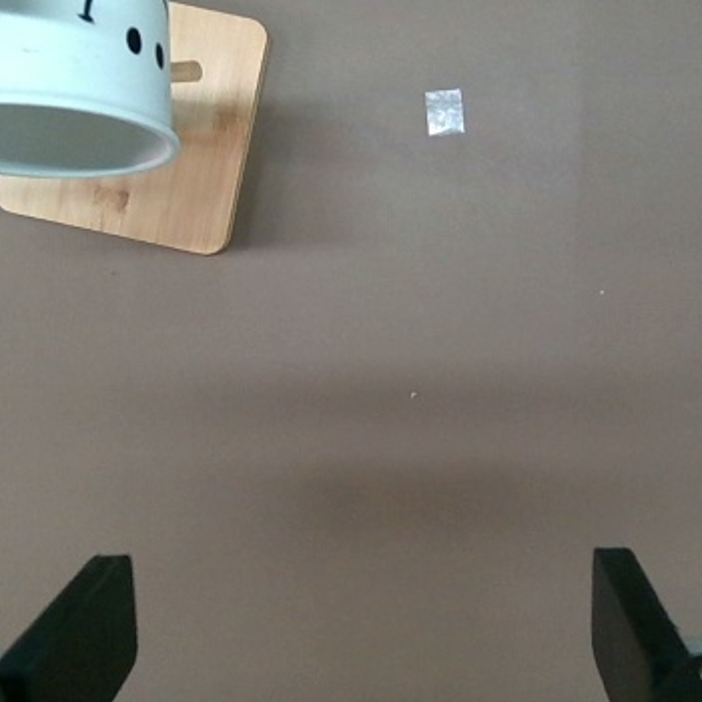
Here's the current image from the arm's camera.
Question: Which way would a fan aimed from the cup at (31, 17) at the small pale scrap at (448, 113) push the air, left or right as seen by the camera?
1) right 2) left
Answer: 1)

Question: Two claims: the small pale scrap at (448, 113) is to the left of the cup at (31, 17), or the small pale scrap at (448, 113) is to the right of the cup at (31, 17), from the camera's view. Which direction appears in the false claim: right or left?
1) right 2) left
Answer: 2)

